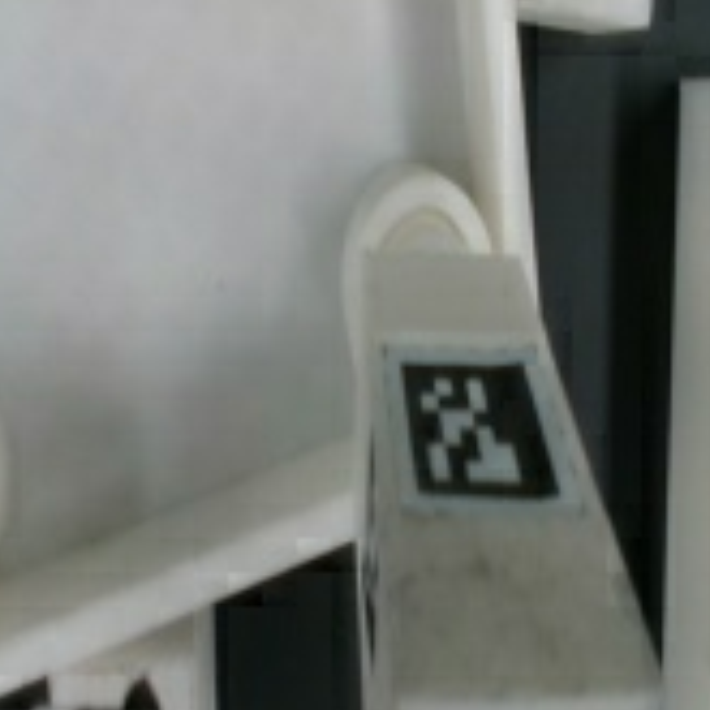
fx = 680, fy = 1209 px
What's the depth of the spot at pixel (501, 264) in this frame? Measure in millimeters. 125 mm
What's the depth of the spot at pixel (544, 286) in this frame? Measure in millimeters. 179 mm
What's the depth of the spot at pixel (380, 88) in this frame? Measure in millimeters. 168 mm
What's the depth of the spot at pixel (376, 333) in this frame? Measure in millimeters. 112 mm
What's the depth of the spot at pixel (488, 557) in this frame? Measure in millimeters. 82 mm
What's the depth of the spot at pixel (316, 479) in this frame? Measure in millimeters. 162 mm
